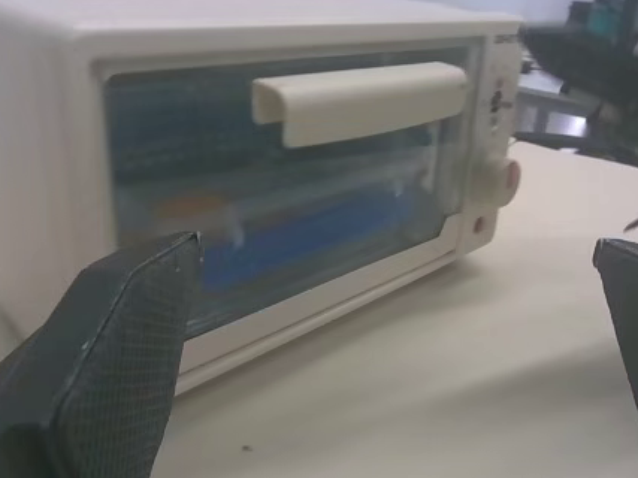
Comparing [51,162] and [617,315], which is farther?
[51,162]

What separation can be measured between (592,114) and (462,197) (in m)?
0.092

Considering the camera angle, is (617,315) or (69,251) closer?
(617,315)

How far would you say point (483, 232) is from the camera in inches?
15.97

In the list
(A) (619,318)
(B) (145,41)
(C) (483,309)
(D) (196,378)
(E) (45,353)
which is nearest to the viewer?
(E) (45,353)

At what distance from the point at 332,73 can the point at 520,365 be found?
0.200 meters

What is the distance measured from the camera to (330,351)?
337 mm

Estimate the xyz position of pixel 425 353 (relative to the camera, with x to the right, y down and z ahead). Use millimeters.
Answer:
(62, 67, 342)

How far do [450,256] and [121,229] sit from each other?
9.47 inches

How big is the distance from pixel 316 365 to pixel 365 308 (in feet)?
0.220

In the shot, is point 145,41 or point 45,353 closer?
point 45,353

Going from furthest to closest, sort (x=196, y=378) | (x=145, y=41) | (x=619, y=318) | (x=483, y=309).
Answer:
1. (x=483, y=309)
2. (x=196, y=378)
3. (x=145, y=41)
4. (x=619, y=318)

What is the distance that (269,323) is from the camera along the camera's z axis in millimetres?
298

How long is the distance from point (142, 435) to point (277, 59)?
19.4cm

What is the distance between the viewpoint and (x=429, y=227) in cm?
36.9

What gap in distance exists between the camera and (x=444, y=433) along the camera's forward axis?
0.930ft

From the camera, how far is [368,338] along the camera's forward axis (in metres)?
0.351

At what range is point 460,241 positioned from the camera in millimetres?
392

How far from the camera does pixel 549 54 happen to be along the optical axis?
32.8 centimetres

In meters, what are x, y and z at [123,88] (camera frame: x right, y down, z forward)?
(-0.065, -0.050, 0.200)

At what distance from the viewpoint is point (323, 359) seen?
33.0 cm

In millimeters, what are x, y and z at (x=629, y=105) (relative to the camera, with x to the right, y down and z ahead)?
(165, -71, 299)

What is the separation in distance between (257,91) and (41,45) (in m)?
0.083
